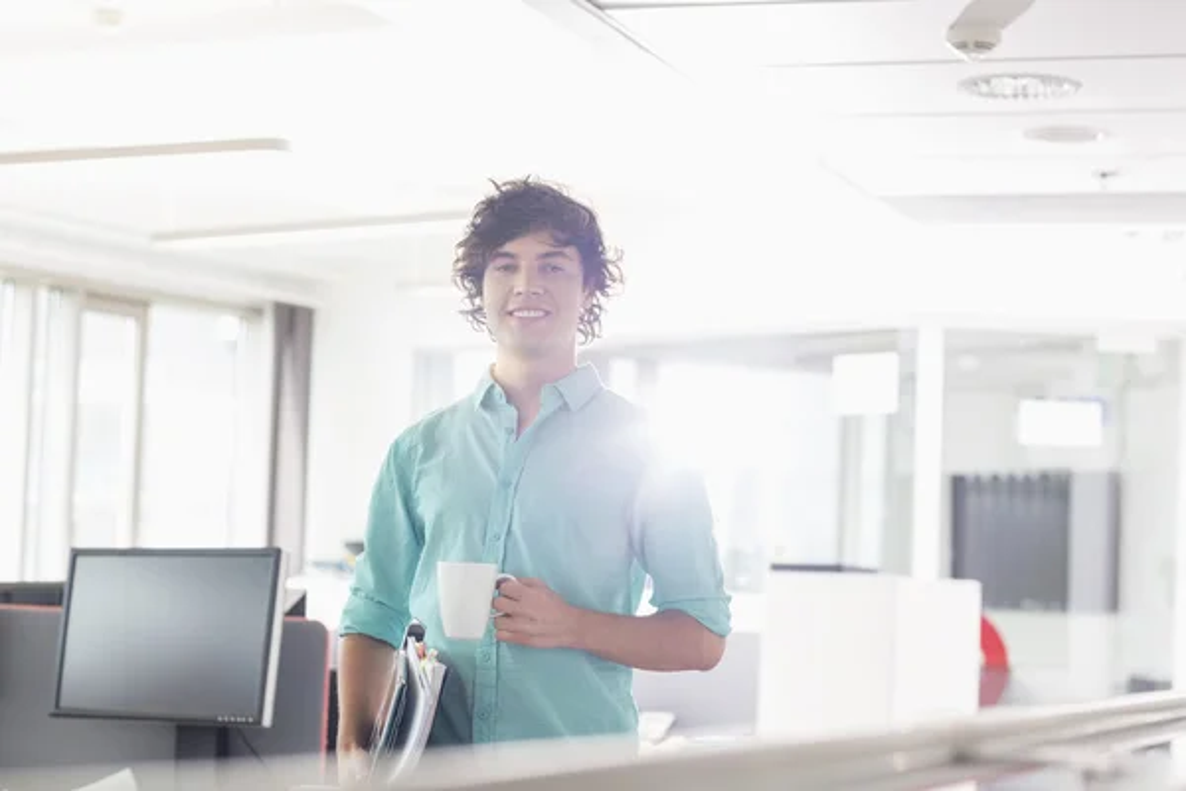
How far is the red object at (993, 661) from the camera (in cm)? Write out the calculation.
Edges: (984, 614), (984, 707)
Real size ≈ 25.2 cm
Size in the image = 707 − 614 = 93 px
Focal length ≈ 1790 px
Depth = focal length × real size / size in the image = 1790 × 25.2 / 93 = 485.0 cm
